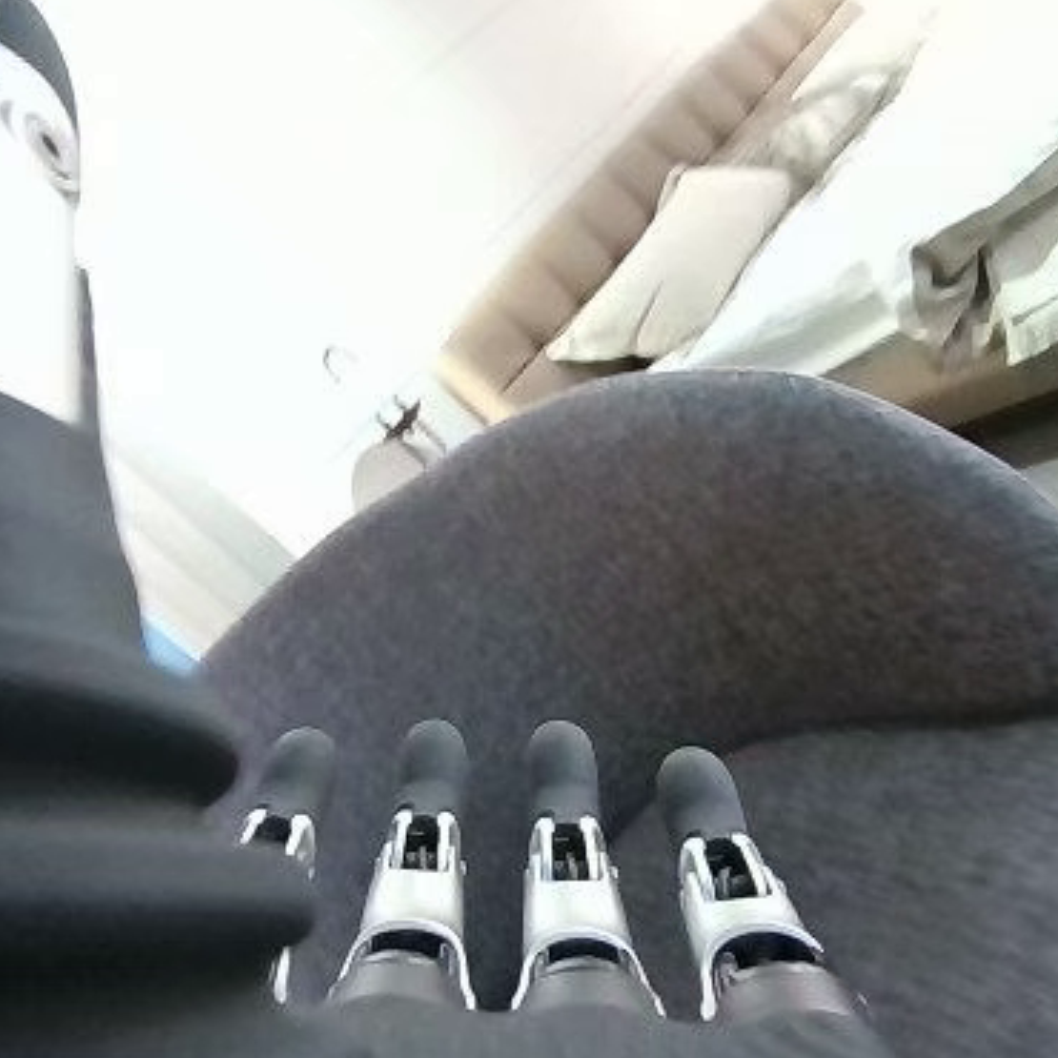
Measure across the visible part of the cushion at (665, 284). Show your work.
True span: about 65.2 cm
Endpoints: (610, 358), (755, 166)
Span in the image = sqrt((755 - 610)^2 + (358 - 166)^2) = 241 px
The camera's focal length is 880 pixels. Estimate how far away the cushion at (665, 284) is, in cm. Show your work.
Depth = focal length * true span / span in the image = 880 * 65.2 / 241 = 238.1 cm
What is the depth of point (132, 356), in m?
1.931
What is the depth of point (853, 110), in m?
2.369
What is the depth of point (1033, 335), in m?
1.276
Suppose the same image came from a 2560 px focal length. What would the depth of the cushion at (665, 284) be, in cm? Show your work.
Depth = focal length * true span / span in the image = 2560 * 65.2 / 241 = 692.6 cm
